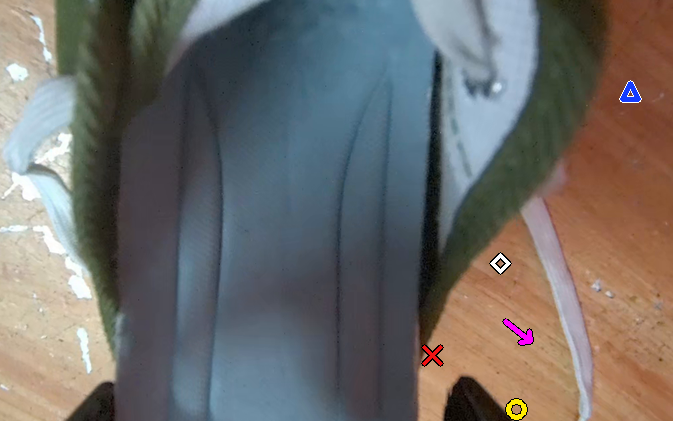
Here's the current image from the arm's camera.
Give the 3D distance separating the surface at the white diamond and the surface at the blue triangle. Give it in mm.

71

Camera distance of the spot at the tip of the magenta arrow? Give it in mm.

195

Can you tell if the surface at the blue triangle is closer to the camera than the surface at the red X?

Yes

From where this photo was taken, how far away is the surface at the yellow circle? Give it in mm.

208

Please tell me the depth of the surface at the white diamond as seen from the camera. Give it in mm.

181

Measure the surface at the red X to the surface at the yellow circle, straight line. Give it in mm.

45

